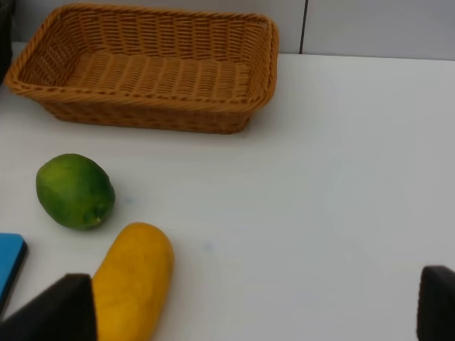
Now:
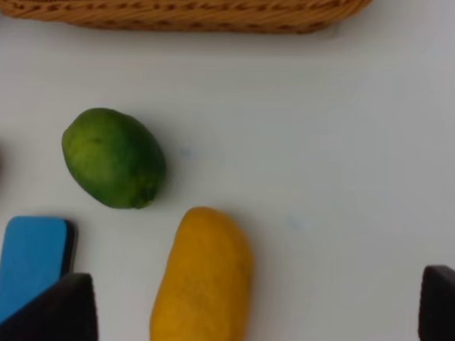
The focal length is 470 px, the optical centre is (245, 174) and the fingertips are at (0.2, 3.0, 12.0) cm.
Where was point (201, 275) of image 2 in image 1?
[135, 253]
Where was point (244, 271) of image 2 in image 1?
[168, 257]
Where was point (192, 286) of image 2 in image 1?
[126, 260]
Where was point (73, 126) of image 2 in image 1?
[50, 161]
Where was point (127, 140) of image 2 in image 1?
[90, 169]
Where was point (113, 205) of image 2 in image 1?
[68, 221]
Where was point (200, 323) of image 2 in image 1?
[128, 285]
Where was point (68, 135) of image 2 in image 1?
[44, 167]
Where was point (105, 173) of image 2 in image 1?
[70, 189]
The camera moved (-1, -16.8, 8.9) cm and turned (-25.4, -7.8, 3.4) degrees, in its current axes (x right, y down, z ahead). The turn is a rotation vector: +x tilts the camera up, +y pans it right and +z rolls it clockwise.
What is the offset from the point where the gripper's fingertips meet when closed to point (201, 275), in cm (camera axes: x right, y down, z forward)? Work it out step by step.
In image 1: (135, 253)
Lens distortion: small
Corrected for the turn = (135, 253) rotated by (25.4, 7.8, -3.4) degrees = (199, 45)
Parallax in y = 45 - 275 = -230 px
Pixels from centre = 45 - 174 = -129 px
Depth = (focal length * move down - pixels from centre * move ahead) / parallax = (470 * (-16.8) - (-129) * 8.9) / (-230) = (-7896 - (-1148.1)) / (-230) = -6747.9 / (-230) = 29.3 cm
Right of the camera = (x - centre x) * depth / focal length = (201 - 245) * 29.3 / 470 = -2.7 cm
Down from the camera = (y - centre y) * depth / focal length = (275 - 174) * 29.3 / 470 = 6.3 cm
From the fingertips = (right, down, depth) - fingertips = (-2.7, 6.3, 29.3) - (0.2, 3.0, 12.0) = (-2.9, 3.3, 17.3) cm
Would the fingertips close on that exact spot? no
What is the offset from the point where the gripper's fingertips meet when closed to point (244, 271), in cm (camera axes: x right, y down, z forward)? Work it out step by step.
In image 1: (168, 257)
Lens distortion: small
Corrected for the turn = (168, 257) rotated by (25.4, 7.8, -3.4) degrees = (232, 47)
Parallax in y = 47 - 271 = -224 px
Pixels from centre = 47 - 174 = -127 px
Depth = (focal length * move down - pixels from centre * move ahead) / parallax = (470 * (-16.8) - (-127) * 8.9) / (-224) = (-7896 - (-1130.3)) / (-224) = -6765.7 / (-224) = 30.2 cm
Right of the camera = (x - centre x) * depth / focal length = (244 - 245) * 30.2 / 470 = -0.1 cm
Down from the camera = (y - centre y) * depth / focal length = (271 - 174) * 30.2 / 470 = 6.2 cm
From the fingertips = (right, down, depth) - fingertips = (-0.1, 6.2, 30.2) - (0.2, 3.0, 12.0) = (-0.3, 3.2, 18.2) cm
Would the fingertips close on that exact spot? no
